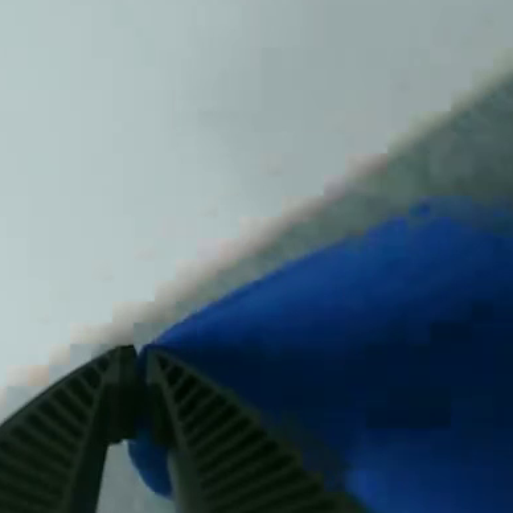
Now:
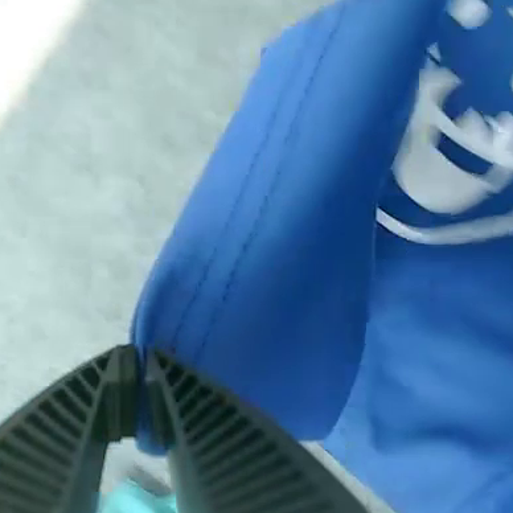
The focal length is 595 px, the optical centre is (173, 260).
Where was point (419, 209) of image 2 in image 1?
out of view
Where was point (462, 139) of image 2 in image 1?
out of view
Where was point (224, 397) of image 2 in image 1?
on the gripper
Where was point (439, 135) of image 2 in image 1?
out of view
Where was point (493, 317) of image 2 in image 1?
out of view
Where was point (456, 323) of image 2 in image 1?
out of view
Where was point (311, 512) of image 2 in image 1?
on the gripper
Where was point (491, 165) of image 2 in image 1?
out of view
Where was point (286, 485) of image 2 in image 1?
on the gripper
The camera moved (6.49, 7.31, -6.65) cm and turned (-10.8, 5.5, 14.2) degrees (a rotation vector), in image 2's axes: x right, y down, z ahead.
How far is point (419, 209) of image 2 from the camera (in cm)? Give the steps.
Match in image 1: out of view, so can't triangulate
Estimated depth ≈ 25.0 cm
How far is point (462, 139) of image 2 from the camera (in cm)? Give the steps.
Match in image 1: out of view, so can't triangulate
Estimated depth ≈ 24.4 cm
